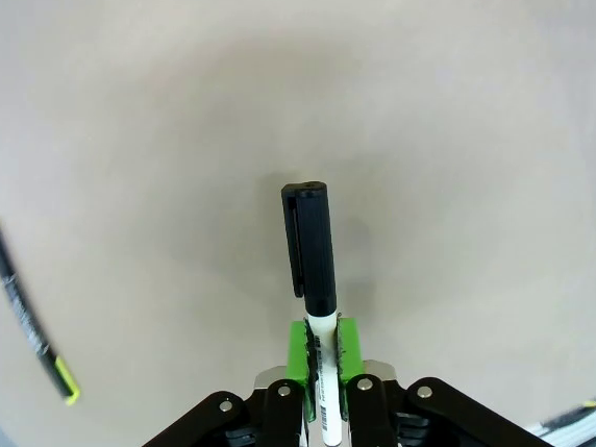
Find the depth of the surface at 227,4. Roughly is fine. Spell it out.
One hundred twenty-six millimetres

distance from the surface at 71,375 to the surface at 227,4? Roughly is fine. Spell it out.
Two hundred thirty-four millimetres

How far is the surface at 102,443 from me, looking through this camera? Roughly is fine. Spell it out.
Two hundred thirty-one millimetres

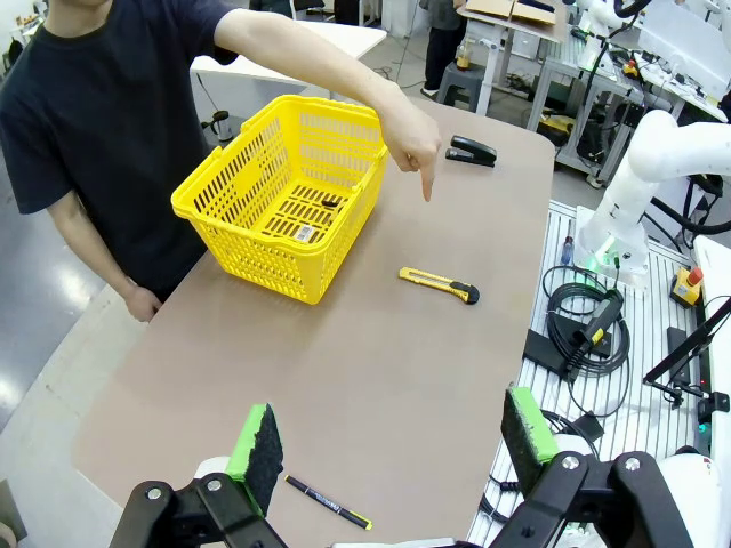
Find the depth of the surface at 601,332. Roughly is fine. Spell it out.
Seven hundred seventy millimetres

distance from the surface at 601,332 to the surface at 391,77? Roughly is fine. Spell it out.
Two thousand nine hundred forty-three millimetres

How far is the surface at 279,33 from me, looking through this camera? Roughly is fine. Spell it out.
Five hundred thirty-nine millimetres

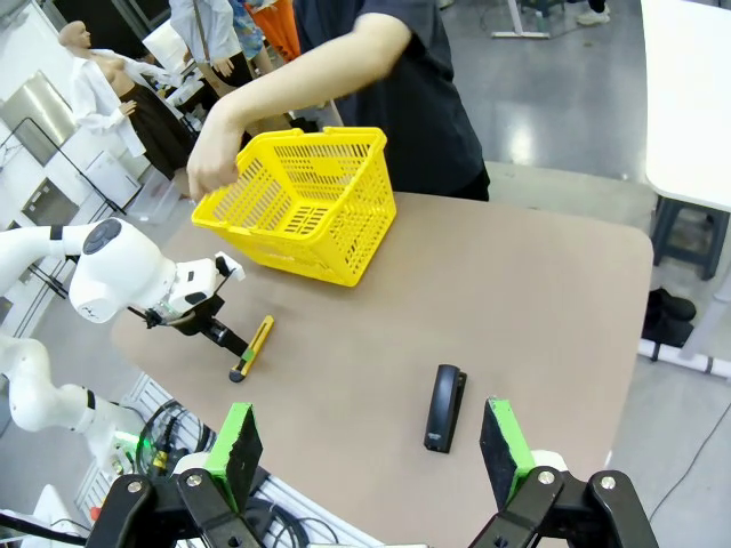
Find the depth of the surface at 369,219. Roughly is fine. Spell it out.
Seven hundred twenty millimetres

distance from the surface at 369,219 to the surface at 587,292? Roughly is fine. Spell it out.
Three hundred eighty-five millimetres

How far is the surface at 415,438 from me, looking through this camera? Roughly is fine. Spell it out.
Five hundred sixty-one millimetres

